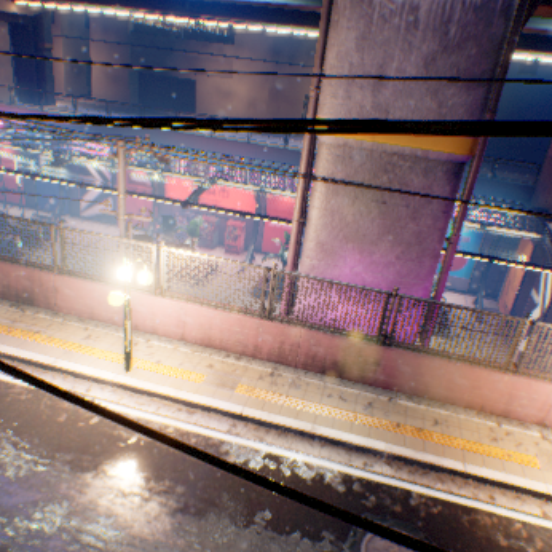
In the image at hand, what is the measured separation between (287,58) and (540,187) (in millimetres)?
29961

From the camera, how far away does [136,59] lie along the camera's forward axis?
5461 centimetres

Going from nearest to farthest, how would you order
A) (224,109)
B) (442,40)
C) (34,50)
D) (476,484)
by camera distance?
(476,484) → (442,40) → (34,50) → (224,109)

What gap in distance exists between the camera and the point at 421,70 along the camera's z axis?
1019 cm

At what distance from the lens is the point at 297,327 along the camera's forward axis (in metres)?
10.9

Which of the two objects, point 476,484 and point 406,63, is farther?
point 406,63

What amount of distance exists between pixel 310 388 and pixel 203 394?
227 cm

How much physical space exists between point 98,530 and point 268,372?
4.92 m

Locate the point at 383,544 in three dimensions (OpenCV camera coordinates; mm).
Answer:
(1612, 4059, 7388)

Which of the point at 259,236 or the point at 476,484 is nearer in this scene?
the point at 476,484

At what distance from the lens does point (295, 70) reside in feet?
167

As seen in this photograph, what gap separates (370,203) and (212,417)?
563 cm

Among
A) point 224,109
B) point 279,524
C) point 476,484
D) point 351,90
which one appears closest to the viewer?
point 279,524

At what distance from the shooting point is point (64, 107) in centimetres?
4728

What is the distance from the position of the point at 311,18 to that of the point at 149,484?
2799cm

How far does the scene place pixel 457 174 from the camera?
35.3ft

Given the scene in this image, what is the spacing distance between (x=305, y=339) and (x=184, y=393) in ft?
9.24

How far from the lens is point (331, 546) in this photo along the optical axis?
7.24 m

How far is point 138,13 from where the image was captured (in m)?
36.9

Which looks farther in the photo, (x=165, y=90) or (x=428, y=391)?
(x=165, y=90)

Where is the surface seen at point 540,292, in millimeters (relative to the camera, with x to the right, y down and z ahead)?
(11208, 824, 22086)

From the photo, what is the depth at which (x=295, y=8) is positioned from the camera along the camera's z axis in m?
20.1

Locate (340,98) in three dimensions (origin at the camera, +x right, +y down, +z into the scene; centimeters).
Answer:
(129, -353, 1070)
